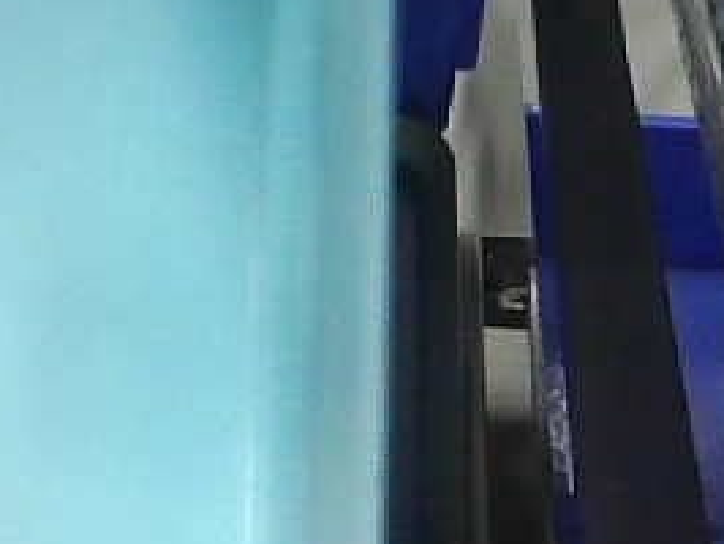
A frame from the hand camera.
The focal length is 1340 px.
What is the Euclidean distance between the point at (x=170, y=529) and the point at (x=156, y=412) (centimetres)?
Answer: 1.7 cm
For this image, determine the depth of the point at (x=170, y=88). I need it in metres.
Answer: 0.180 m
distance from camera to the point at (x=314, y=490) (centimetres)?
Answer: 8.7 cm
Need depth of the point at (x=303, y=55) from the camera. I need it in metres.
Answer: 0.102 m
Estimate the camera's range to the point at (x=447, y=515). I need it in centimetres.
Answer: 38.5 cm
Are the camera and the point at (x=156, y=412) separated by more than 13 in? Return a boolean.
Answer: false
